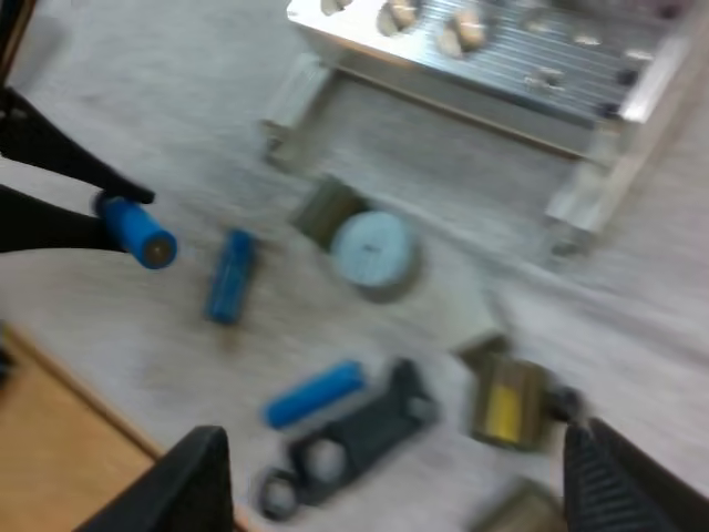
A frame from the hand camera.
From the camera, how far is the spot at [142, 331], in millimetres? about 484 millimetres
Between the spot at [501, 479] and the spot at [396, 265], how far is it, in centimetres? about 13.1 centimetres
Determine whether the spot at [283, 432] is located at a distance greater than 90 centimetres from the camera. no
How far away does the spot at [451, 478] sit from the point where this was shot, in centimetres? about 36.6 centimetres
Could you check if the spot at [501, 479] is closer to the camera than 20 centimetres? no
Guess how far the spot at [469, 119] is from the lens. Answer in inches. about 17.6 inches
